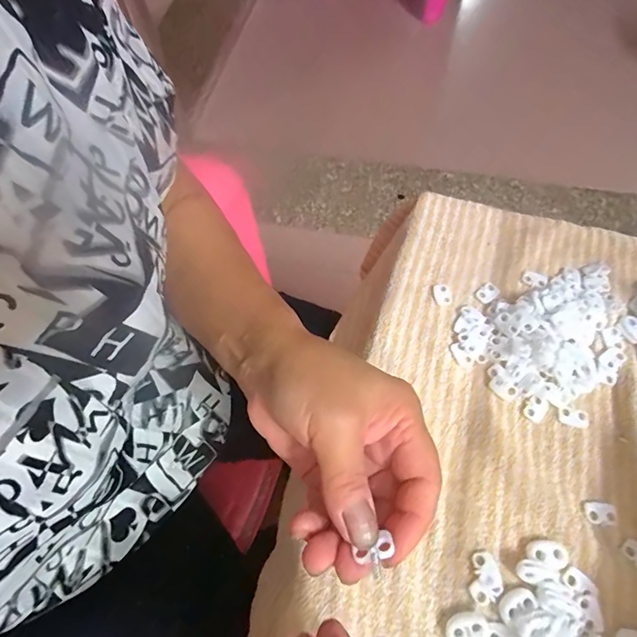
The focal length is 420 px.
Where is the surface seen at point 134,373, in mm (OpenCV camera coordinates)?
(-98, 30, 223)

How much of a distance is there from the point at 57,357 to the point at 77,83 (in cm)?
12.8

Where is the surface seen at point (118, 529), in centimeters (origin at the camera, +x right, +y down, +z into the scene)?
(-13.4, 14.1, 27.9)

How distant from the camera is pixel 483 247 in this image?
35.4 centimetres

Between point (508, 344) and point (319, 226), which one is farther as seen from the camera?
point (319, 226)

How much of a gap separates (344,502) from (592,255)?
29.6 cm

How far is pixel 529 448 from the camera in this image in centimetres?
27.3

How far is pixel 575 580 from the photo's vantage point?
0.238 m

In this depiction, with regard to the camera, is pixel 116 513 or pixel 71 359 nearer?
pixel 71 359

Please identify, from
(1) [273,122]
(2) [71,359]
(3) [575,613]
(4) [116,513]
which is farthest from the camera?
(1) [273,122]

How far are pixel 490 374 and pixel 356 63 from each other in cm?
178.3

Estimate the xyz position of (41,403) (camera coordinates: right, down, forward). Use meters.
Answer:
(-0.120, 0.037, 0.180)

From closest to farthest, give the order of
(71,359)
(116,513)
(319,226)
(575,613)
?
1. (71,359)
2. (575,613)
3. (116,513)
4. (319,226)

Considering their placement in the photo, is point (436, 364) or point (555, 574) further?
point (436, 364)

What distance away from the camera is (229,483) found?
19.68 inches

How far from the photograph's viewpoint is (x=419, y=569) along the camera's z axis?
9.62 inches

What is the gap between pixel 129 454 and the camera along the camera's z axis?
266 millimetres

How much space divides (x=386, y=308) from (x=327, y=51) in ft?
5.614

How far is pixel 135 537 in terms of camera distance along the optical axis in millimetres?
286

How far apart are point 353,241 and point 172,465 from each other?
2.389 feet

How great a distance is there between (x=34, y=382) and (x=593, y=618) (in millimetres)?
310

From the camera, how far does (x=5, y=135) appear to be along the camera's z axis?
0.167m

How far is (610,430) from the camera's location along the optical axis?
0.278 m
